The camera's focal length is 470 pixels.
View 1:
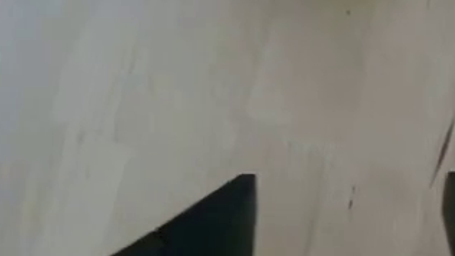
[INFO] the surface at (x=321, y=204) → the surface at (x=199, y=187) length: 6 centimeters
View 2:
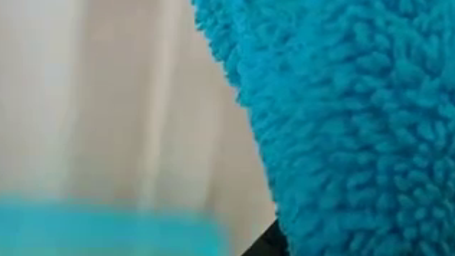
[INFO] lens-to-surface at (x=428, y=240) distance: 6 centimeters
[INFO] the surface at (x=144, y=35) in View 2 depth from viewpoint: 29 centimeters
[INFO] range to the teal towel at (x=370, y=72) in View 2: 6 centimeters
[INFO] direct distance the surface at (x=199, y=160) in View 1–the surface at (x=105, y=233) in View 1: 5 centimeters
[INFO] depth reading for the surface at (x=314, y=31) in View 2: 6 centimeters
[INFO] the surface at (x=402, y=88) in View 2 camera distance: 6 centimeters
